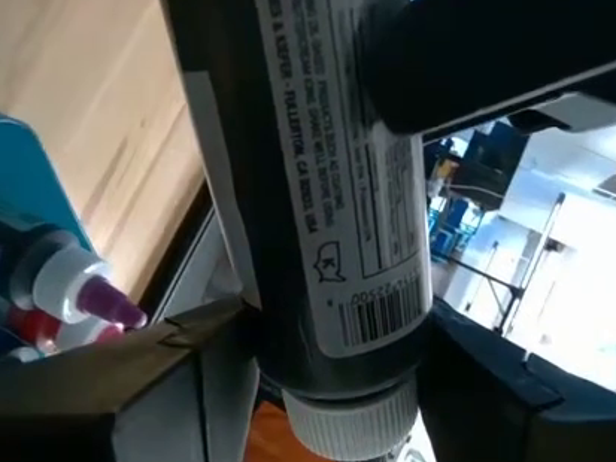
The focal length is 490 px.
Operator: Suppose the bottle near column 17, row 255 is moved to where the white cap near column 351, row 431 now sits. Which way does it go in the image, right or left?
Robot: Right.
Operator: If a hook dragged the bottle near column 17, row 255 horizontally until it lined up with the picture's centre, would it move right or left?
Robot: Right.
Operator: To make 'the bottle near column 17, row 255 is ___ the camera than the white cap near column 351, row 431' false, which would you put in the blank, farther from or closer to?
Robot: Closer to.
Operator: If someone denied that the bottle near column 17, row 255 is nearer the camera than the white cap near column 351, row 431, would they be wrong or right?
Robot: Right.
